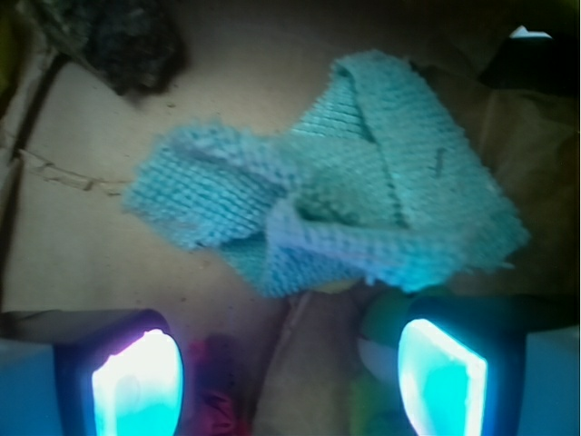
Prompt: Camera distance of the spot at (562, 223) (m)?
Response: around 0.086 meters

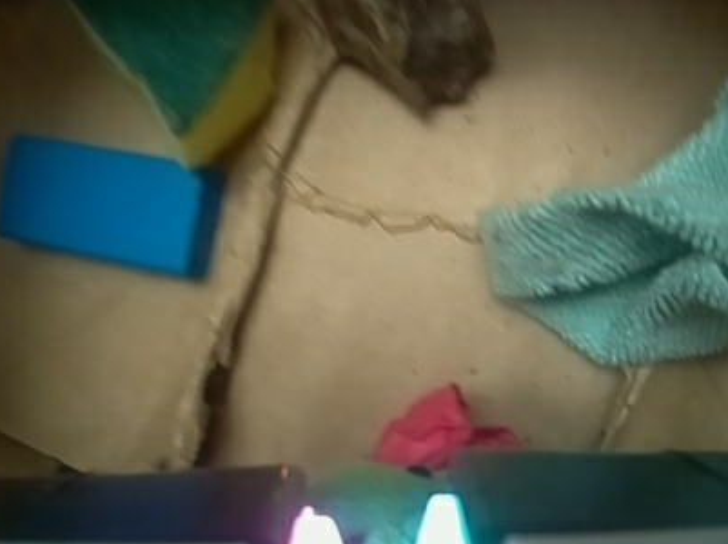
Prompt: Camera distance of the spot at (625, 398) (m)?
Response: around 0.161 meters

